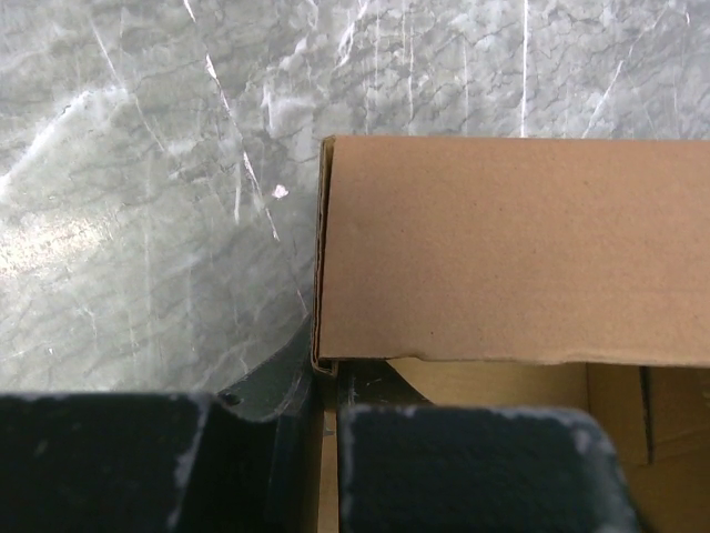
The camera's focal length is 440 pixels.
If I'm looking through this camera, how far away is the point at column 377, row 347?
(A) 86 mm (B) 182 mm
(A)
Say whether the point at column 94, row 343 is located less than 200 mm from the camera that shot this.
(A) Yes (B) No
(A)
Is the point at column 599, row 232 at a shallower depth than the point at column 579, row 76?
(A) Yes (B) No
(A)
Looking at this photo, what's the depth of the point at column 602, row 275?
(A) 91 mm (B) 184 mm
(A)
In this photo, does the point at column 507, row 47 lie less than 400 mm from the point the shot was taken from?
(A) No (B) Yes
(B)
